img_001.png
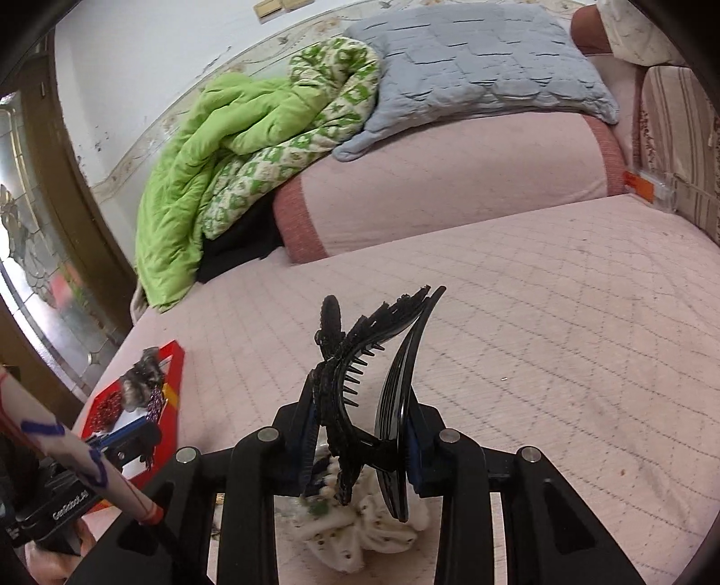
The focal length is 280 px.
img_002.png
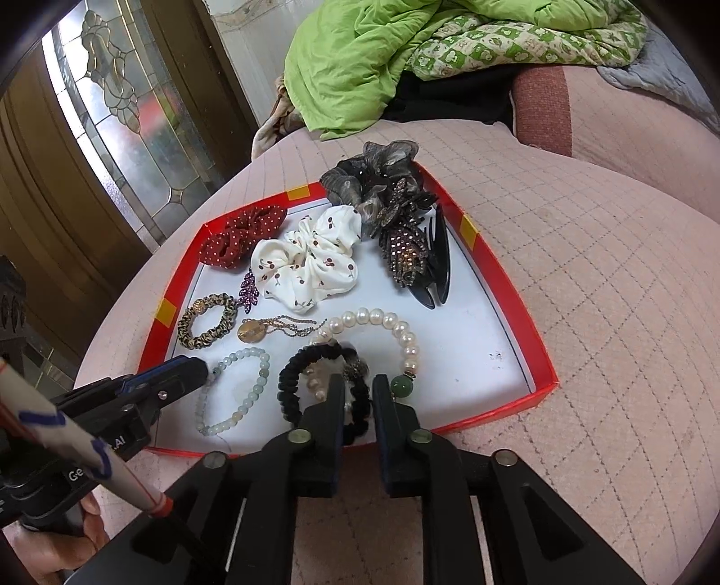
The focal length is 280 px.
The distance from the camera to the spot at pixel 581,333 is 14 centimetres.
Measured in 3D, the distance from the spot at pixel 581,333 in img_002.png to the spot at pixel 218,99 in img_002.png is 109 centimetres.
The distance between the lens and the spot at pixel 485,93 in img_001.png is 35 centimetres.
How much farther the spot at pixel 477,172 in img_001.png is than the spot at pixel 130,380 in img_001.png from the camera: 10 centimetres.
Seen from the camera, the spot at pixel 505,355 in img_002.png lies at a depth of 14 centimetres.
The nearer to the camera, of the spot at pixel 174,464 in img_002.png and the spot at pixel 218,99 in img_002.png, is the spot at pixel 174,464 in img_002.png.
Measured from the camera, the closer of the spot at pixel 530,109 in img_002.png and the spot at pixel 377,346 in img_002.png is the spot at pixel 377,346 in img_002.png.
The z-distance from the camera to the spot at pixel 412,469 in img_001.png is 7 centimetres.
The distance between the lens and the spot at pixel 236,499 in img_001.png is 5 centimetres.
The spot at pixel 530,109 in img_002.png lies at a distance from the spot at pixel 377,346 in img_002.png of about 50 centimetres.
